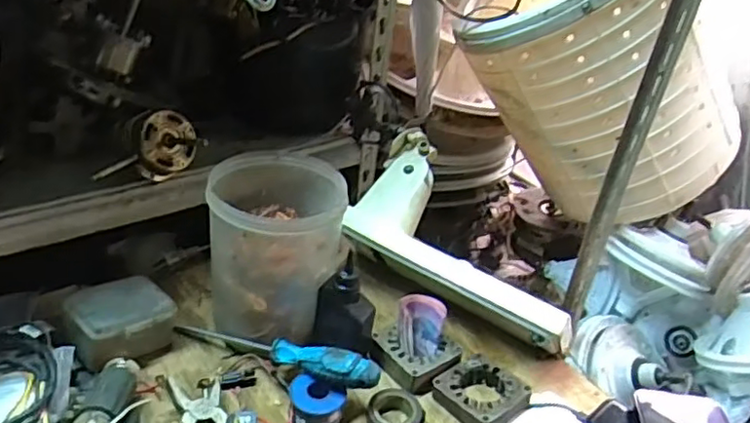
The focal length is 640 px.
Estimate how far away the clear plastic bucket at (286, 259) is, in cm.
68.7
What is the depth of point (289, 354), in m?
0.644
